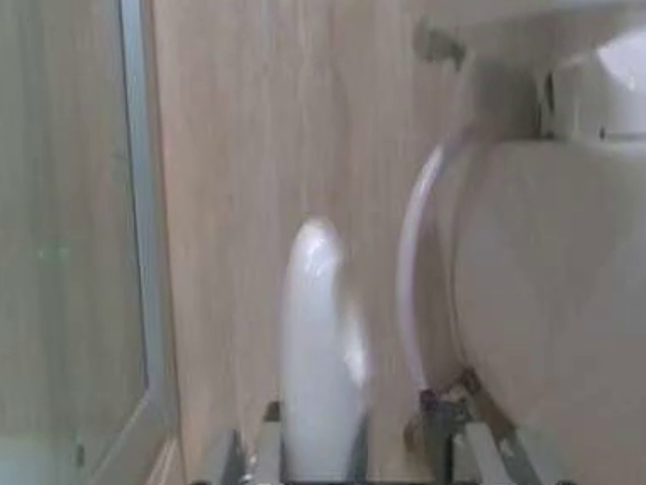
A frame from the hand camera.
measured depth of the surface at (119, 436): 614mm.
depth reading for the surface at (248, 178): 675mm.
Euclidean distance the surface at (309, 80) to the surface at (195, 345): 275mm.
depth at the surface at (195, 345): 659mm.
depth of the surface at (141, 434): 638mm.
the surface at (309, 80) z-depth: 674mm.
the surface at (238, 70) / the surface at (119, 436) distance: 344mm.
